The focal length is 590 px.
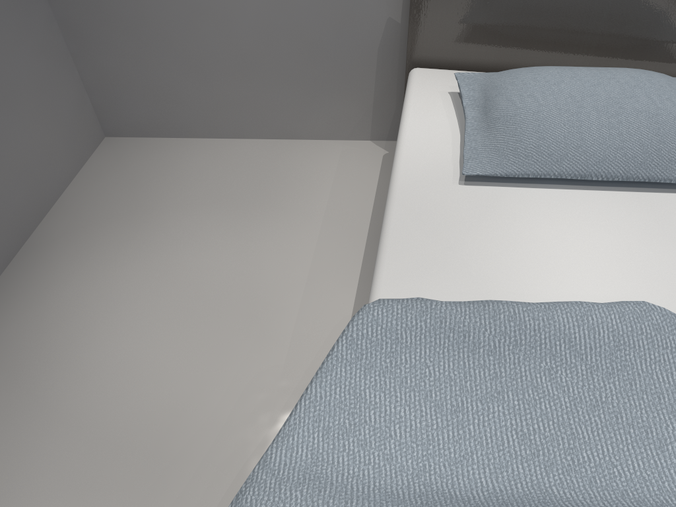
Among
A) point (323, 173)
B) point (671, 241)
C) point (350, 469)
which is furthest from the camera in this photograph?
point (323, 173)

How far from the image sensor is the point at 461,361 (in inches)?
46.3

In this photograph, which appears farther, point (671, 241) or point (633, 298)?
point (671, 241)

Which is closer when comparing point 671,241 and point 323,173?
point 671,241

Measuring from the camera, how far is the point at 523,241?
1433 mm

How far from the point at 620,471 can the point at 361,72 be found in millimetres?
1563

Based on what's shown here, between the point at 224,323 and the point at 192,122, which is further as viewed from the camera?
the point at 192,122

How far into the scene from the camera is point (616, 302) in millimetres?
1246

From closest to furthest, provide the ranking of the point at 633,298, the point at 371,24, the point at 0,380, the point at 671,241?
the point at 633,298
the point at 671,241
the point at 0,380
the point at 371,24

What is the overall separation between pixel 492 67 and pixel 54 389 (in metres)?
1.68

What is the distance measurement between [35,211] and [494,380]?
1.72 meters

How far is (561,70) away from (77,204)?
5.63 feet

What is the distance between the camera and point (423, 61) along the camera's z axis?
1.96 metres

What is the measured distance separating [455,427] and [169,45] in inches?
65.8

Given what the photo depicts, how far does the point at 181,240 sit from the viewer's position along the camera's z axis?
205cm

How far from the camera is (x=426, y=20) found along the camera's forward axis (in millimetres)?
1855

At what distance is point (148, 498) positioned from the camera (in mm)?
1483

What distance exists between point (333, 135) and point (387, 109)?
246 millimetres

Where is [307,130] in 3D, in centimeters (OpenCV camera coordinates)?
(-12, -49, 234)

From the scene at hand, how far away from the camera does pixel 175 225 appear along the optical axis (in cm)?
209

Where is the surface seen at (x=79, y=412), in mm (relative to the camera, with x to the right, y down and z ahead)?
(-724, 447, 1640)

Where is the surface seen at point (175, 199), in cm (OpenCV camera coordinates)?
(-60, -20, 218)

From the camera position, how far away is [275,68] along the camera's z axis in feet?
7.01
